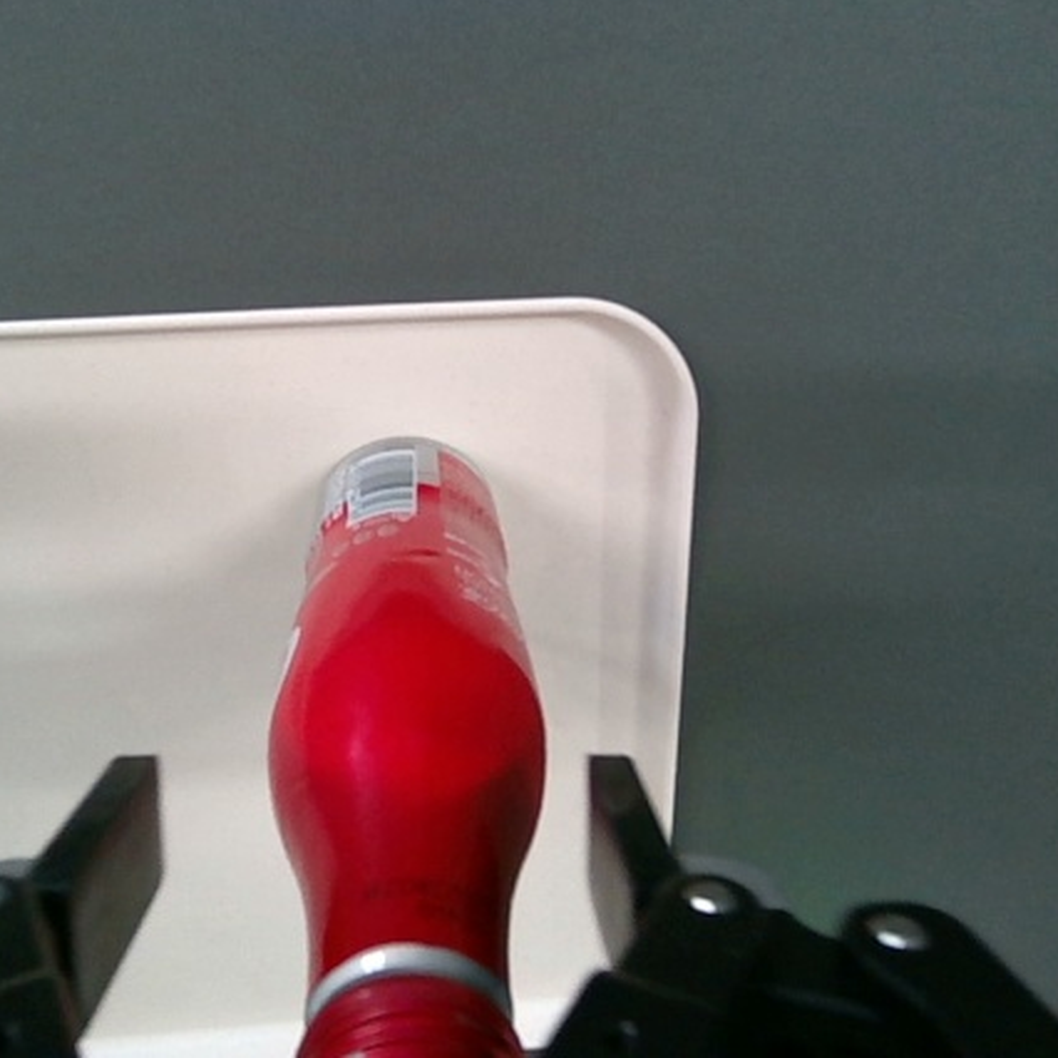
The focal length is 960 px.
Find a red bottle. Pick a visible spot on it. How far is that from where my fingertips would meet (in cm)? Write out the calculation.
Where the fingertips would meet: pixel (360, 792), depth ~ 15.5 cm
Red bottle: pixel (406, 721), depth ~ 14.0 cm
Forward = object depth - fingertip depth = 14.0 - 15.5 = -1.5 cm
Right of the fingertips ~ 0.8 cm
Down from the fingertips ~ -1.6 cm
Straight-line distance = sqrt(forward**2 + right**2 + down**2) = sqrt((-1.5)**2 + 0.8**2 + (-1.6)**2) = 2.3 cm
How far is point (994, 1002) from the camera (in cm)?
8.3
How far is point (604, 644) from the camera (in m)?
0.292
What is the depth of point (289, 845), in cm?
14.2
